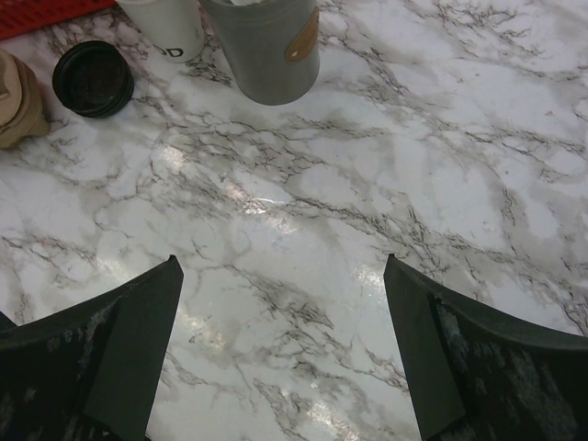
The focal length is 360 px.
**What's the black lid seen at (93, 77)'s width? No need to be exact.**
4 inches

